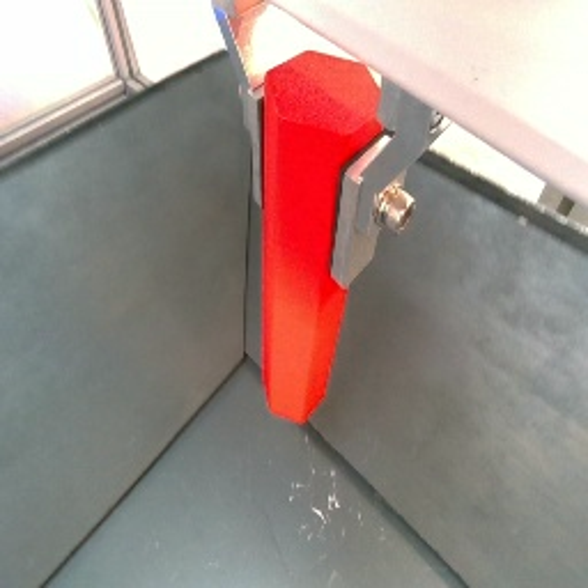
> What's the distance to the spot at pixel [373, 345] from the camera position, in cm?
About 30.9 cm.
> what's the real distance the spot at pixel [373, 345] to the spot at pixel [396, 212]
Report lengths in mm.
About 203 mm.
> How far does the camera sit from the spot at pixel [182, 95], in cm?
About 34.6 cm.
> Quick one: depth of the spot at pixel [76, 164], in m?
About 0.293 m.
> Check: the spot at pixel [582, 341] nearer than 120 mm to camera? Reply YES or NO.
NO.
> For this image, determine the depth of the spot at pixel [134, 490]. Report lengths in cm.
About 31.4 cm.
